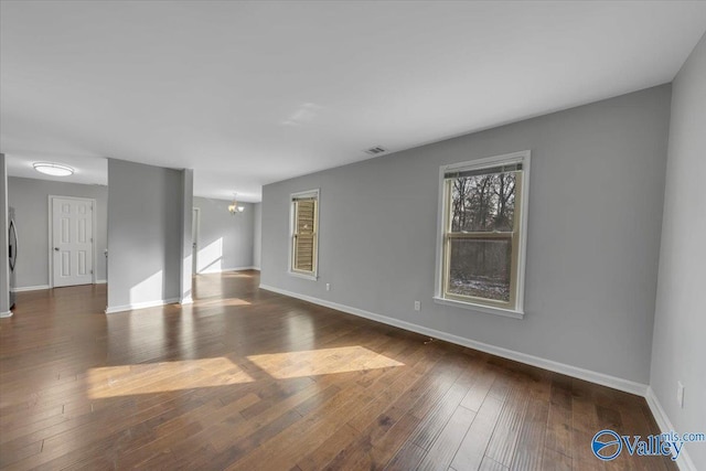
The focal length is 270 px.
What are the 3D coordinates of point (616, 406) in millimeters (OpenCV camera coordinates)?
(1982, 1288, 2006)

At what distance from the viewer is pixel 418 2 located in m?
1.33

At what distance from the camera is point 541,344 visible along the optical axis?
256 centimetres

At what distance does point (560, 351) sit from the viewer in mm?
2465

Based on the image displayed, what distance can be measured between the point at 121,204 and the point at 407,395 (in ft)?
16.1

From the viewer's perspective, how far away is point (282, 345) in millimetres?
3059

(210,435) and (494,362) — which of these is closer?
(210,435)

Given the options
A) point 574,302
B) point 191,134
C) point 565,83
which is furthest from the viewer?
point 191,134

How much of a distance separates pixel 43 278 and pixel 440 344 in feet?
26.1

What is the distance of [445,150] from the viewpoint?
10.6 ft

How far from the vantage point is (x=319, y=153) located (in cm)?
380

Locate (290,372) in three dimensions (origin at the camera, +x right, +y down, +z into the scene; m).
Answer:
(-0.58, 1.27, 2.47)

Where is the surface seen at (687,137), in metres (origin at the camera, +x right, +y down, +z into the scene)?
(2.14, -0.63, 1.70)

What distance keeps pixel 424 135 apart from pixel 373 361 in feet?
8.36

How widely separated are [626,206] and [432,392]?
219cm

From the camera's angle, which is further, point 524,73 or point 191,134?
point 191,134

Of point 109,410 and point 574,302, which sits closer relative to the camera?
point 109,410

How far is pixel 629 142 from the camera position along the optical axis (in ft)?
7.11

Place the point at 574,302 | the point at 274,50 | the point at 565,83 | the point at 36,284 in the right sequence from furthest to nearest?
the point at 36,284, the point at 574,302, the point at 565,83, the point at 274,50

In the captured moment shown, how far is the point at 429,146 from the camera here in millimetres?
3385

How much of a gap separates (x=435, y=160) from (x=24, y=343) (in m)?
5.13

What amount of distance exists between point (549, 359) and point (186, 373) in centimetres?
338

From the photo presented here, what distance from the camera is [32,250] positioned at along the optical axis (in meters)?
5.50
